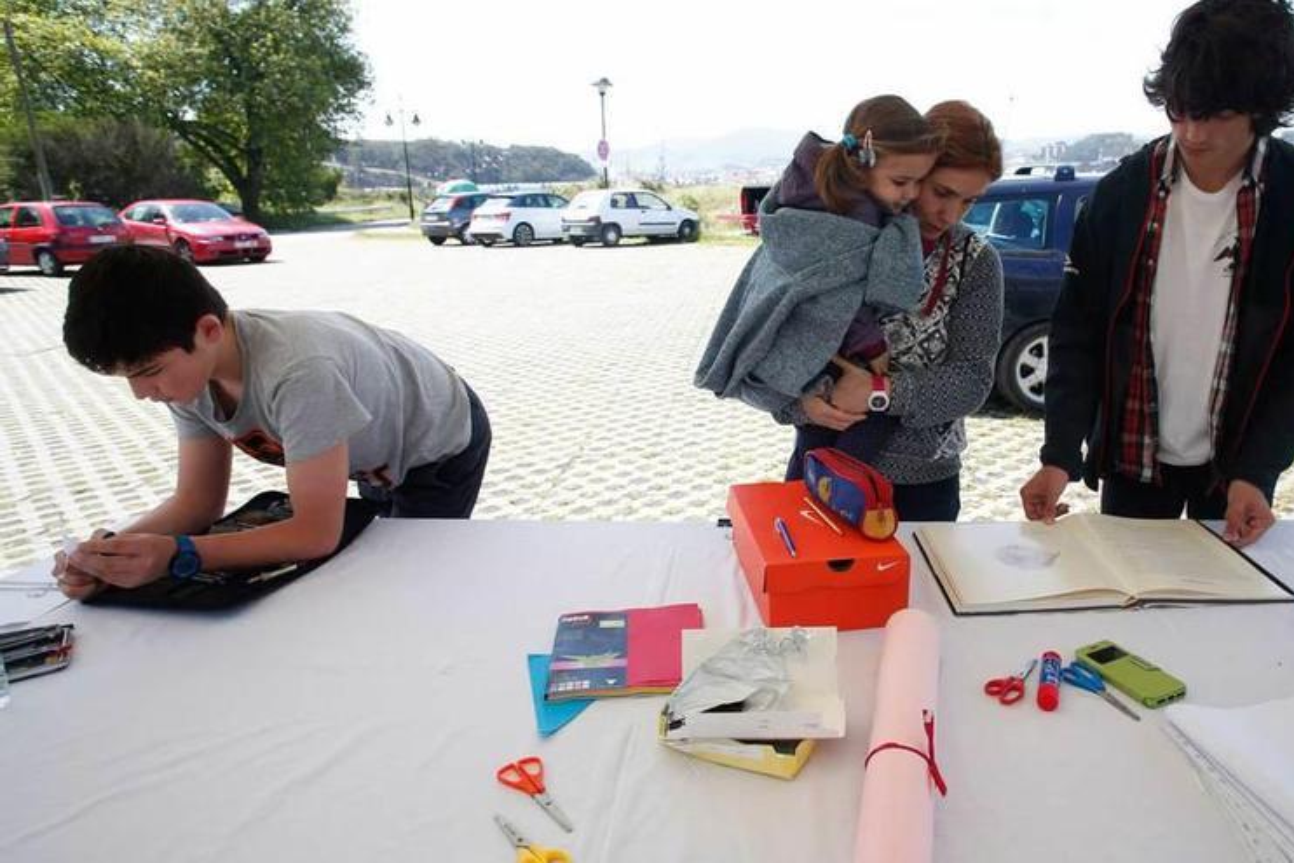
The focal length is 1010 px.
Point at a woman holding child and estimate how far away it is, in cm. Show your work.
Location: (925, 335)
Endpoints: (900, 516), (977, 112)
Apparent size = sqrt((977 - 900)**2 + (516 - 112)**2) = 411 px
Physical size ~ 71.5 cm
Distance from the camera = focal length * physical size / apparent size = 1010 * 71.5 / 411 = 175.7 cm
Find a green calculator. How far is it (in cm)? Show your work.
Location: (1130, 673)
Endpoints: (1078, 647), (1179, 698)
Apparent size = sqrt((1179 - 1078)**2 + (698 - 647)**2) = 113 px
Physical size ~ 13.9 cm
Distance from the camera = focal length * physical size / apparent size = 1010 * 13.9 / 113 = 124.2 cm
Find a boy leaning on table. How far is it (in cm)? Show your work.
Location: (264, 414)
Endpoints: (65, 344), (483, 466)
Apparent size = sqrt((483 - 65)**2 + (466 - 344)**2) = 435 px
Physical size ~ 67.0 cm
Distance from the camera = focal length * physical size / apparent size = 1010 * 67.0 / 435 = 155.6 cm
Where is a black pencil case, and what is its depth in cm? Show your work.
Location: (238, 579)
Endpoints: (88, 604), (377, 509)
Apparent size = sqrt((377 - 88)**2 + (604 - 509)**2) = 304 px
Physical size ~ 44.2 cm
Distance from the camera = focal length * physical size / apparent size = 1010 * 44.2 / 304 = 146.8 cm
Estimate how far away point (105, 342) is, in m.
1.400
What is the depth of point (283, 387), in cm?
152.0
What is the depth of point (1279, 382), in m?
1.646
